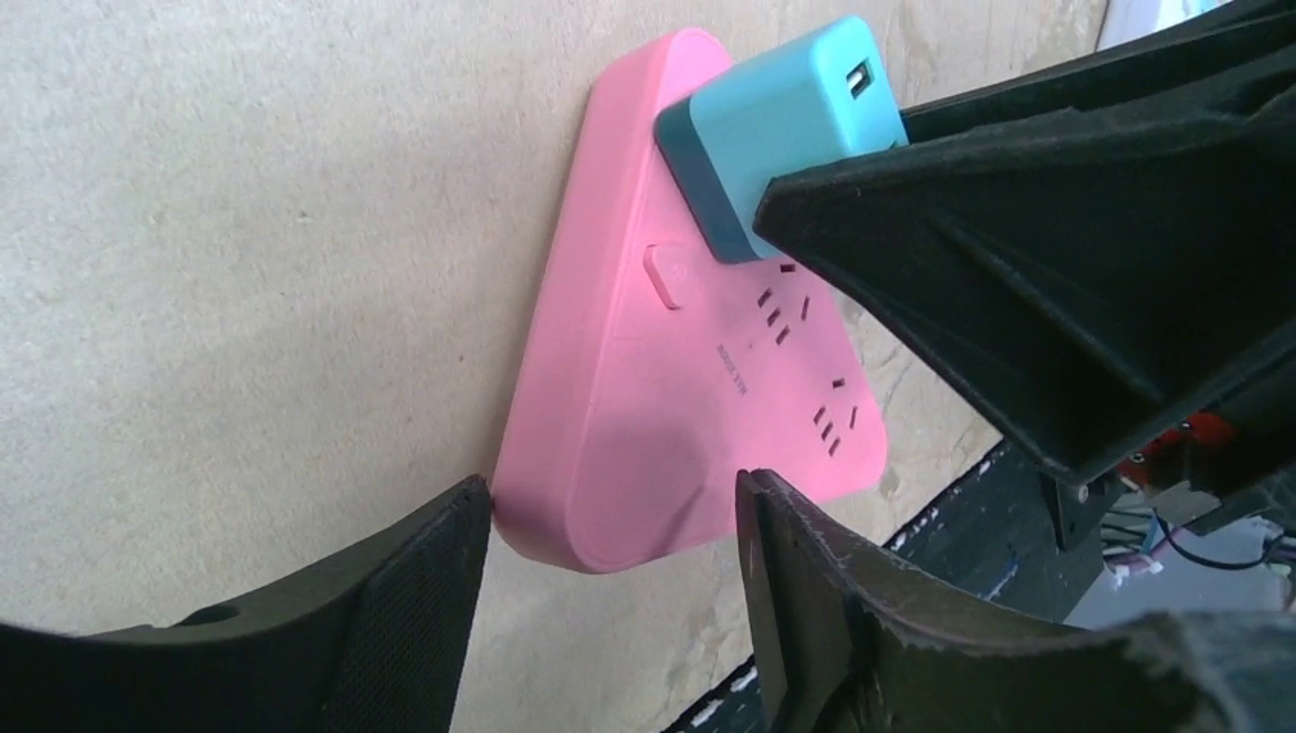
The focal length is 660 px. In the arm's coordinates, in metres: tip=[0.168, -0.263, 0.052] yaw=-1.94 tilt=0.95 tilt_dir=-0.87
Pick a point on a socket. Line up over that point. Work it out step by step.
Socket: at (690, 359)
Spot straight below the gripper: (622, 479)
Error right in the image: about 0.019 m
Error up in the image: about 0.027 m
Image right, in the arm's axes = (cos(yaw), sin(yaw)) = (cos(-1.94), sin(-1.94)) = (-0.361, -0.933)
Image up, in the arm's axes = (-sin(yaw), cos(yaw)) = (0.933, -0.361)
Move = error right * image right + error up * image up = 0.019 * (-0.361, -0.933) + 0.027 * (0.933, -0.361) = (0.018, -0.027) m
Target = tip + move = (0.168, -0.263) + (0.018, -0.027) = (0.186, -0.290) m
Distance to move = sqrt(0.018^2 + (-0.027)^2) = 0.032 m
Lined up already (within 0.02 m)? 0.032 >= 0.02, so no
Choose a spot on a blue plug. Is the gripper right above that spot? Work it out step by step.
Blue plug: at (798, 110)
Spot straight below the gripper: (622, 479)
Error right in the image: about 0.017 m
Error up in the image: about 0.076 m
Image right, in the arm's axes = (cos(yaw), sin(yaw)) = (cos(-1.94), sin(-1.94)) = (-0.361, -0.933)
Image up, in the arm's axes = (-sin(yaw), cos(yaw)) = (0.933, -0.361)
Move = error right * image right + error up * image up = 0.017 * (-0.361, -0.933) + 0.076 * (0.933, -0.361) = (0.065, -0.043) m
Target = tip + move = (0.168, -0.263) + (0.065, -0.043) = (0.233, -0.306) m
Distance to move = sqrt(0.065^2 + (-0.043)^2) = 0.078 m
Lined up (within 0.02 m)? 0.078 >= 0.02, so no
